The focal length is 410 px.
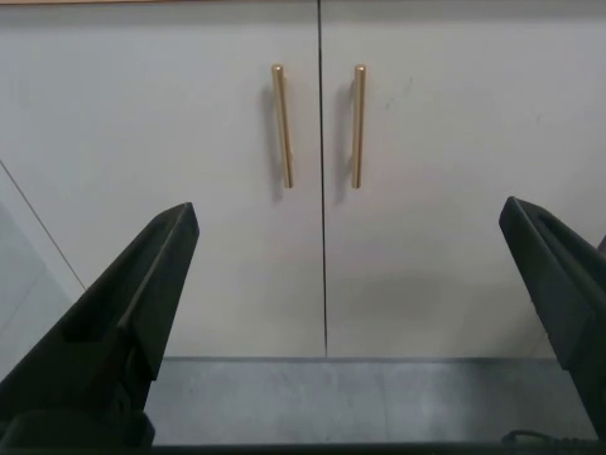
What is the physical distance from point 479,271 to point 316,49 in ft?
1.31

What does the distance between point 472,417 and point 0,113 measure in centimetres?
89.1

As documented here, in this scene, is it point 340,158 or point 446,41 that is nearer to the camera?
point 446,41

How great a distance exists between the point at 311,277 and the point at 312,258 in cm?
4.2

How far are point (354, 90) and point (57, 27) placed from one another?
27.6cm

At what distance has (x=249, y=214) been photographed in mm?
522

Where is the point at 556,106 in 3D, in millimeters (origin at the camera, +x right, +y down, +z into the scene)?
(261, -125, 410)

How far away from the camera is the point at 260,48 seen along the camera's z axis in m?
0.38

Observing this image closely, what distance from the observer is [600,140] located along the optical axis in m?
0.44

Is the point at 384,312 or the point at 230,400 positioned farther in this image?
the point at 230,400

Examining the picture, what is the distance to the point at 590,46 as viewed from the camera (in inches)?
14.46

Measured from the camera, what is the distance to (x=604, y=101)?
1.331 ft

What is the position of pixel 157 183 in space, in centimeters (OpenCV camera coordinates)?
(-17.4, -5.2, 49.4)

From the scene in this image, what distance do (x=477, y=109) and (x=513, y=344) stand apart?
1.669ft

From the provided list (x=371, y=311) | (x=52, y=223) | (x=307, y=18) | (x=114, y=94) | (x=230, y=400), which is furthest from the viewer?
(x=230, y=400)

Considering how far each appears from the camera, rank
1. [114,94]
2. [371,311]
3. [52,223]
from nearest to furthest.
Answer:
[114,94] → [52,223] → [371,311]

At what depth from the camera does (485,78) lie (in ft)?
1.28

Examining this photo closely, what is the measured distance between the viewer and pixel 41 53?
0.39m

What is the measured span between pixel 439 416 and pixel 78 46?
831 mm

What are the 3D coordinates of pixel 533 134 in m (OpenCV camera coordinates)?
(0.251, -0.101, 0.434)

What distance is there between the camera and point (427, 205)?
0.51 metres

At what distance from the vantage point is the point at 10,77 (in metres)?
0.41
